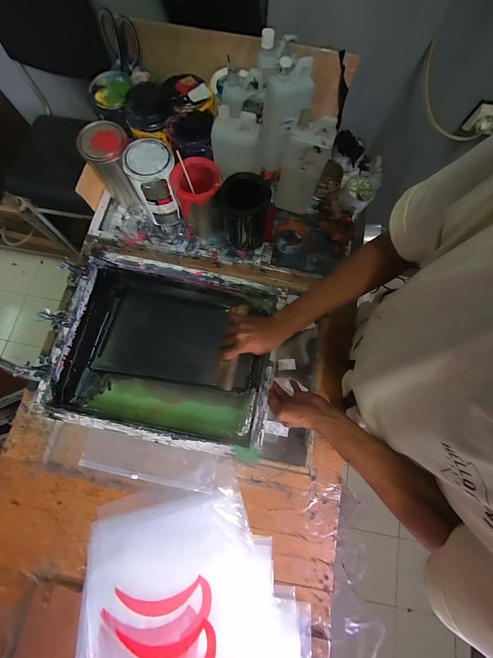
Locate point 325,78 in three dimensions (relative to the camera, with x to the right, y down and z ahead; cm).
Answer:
(18.1, -57.7, 50.9)

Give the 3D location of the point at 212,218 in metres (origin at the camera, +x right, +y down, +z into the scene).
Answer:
(-0.087, -0.281, 0.562)

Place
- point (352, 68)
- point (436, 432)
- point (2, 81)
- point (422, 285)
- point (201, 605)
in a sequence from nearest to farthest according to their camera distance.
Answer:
point (436, 432) < point (422, 285) < point (201, 605) < point (352, 68) < point (2, 81)

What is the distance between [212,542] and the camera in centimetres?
44.7

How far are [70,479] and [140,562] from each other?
0.219m

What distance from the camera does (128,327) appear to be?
52.8cm

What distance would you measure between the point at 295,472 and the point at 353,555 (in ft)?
1.042

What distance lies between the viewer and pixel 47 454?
1.564ft

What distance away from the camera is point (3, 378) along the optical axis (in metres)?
1.095

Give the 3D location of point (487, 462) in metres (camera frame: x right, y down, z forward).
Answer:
(0.185, 0.103, 0.170)

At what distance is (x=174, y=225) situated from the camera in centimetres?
59.4

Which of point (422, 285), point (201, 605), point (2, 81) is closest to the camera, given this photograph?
point (422, 285)

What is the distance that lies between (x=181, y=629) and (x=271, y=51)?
115.2 cm

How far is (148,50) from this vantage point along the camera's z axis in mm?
513

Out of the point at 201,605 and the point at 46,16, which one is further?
the point at 46,16

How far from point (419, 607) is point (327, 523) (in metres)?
1.126

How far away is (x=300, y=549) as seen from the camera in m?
0.454

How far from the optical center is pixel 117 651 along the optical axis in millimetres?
394

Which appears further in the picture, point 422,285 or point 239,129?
point 239,129

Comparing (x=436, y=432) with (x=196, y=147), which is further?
(x=196, y=147)

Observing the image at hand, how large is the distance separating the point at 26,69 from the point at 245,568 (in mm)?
1422

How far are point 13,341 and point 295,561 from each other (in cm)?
163.0

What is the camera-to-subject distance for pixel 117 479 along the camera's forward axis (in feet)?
1.540
